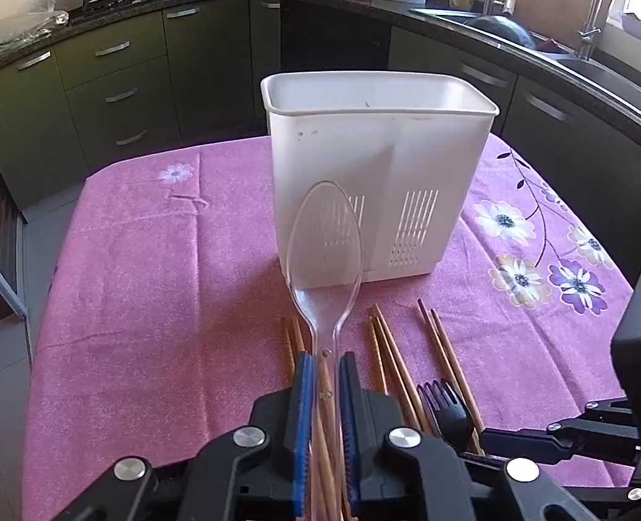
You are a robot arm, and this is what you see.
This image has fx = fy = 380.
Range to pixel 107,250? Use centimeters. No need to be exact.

33

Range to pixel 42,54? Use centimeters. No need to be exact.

102

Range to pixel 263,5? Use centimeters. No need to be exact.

133

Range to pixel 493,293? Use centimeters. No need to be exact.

31

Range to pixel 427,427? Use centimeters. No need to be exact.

23

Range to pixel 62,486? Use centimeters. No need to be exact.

18

